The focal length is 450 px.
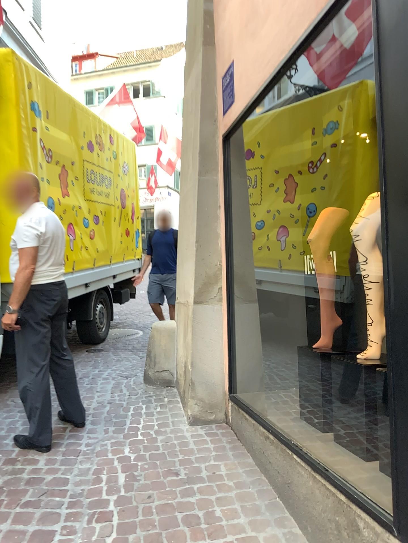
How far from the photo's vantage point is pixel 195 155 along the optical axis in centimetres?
345

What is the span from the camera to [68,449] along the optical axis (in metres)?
2.72

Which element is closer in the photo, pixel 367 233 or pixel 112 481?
pixel 367 233

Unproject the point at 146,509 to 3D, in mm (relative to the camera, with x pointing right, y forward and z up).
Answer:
(-276, 2141, -1137)

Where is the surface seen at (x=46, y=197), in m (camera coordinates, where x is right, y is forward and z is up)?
(-1.41, 4.02, 0.65)

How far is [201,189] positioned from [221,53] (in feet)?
3.04

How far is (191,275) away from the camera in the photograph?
11.3 ft

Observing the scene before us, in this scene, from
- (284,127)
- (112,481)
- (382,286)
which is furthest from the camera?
(284,127)

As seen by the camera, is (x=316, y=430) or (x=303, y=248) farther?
(x=303, y=248)

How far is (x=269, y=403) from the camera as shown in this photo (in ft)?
8.82

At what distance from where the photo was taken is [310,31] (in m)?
1.86

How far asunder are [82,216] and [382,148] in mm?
3988

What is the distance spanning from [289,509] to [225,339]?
1.25 m

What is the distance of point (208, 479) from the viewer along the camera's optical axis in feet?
7.83

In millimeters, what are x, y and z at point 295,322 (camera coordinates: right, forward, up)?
(642, 3199, -373)

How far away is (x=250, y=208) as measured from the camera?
3.21 meters

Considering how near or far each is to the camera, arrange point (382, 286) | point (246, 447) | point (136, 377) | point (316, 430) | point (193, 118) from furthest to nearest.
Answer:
point (136, 377), point (193, 118), point (246, 447), point (316, 430), point (382, 286)

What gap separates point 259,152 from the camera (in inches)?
127

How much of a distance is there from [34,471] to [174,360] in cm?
142

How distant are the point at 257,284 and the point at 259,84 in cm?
136

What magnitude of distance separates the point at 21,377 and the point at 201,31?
276cm

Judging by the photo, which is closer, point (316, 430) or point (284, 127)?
point (316, 430)

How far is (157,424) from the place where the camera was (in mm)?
3066
